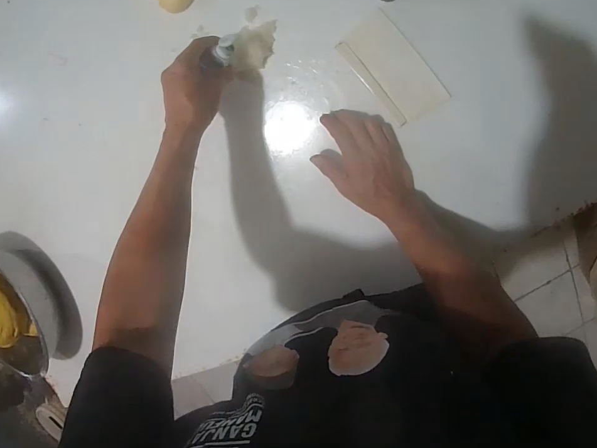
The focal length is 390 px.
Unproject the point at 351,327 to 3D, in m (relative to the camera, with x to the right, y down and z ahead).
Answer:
(0.053, 0.102, 0.371)

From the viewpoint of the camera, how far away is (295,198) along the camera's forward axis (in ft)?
1.939

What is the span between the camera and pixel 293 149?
56.6 cm

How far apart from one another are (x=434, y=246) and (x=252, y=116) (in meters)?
0.316

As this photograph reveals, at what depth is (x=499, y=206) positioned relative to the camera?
20.15 inches

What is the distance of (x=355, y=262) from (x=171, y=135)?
34.6 cm

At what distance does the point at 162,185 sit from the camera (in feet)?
1.291

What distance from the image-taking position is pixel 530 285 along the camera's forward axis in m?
1.280

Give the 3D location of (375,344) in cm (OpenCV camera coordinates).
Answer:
(7.1, 10.8, 33.4)

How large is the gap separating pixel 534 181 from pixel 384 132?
0.240 meters

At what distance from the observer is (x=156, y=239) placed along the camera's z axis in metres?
0.373

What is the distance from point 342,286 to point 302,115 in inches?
10.97

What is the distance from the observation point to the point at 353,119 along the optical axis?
1.625 ft

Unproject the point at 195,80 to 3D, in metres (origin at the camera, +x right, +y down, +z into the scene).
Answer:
(-0.121, -0.172, 0.428)

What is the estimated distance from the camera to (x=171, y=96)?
0.429m

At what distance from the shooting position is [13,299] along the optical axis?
66.6 centimetres
